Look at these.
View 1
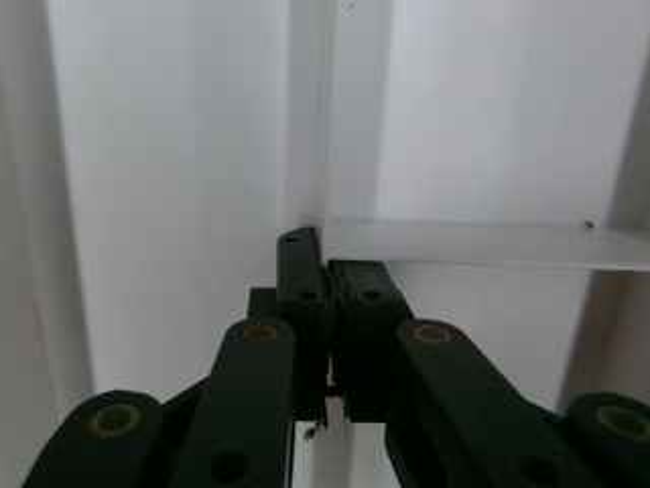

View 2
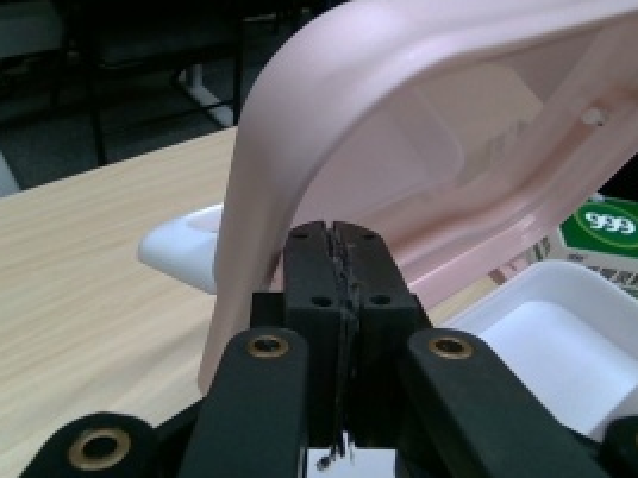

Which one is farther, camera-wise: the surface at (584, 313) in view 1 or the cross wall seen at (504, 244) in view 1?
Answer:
surface at (584, 313) in view 1
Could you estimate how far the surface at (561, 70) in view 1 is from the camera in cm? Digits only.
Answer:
13.7
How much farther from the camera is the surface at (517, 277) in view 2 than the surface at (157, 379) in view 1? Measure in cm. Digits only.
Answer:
9.6
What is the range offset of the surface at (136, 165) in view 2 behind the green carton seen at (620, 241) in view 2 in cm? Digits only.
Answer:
12.6
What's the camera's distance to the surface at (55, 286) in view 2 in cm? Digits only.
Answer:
39.1
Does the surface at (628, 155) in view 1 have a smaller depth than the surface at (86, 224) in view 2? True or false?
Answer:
true
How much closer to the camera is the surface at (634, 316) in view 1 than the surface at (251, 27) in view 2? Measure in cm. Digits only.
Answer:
229.7
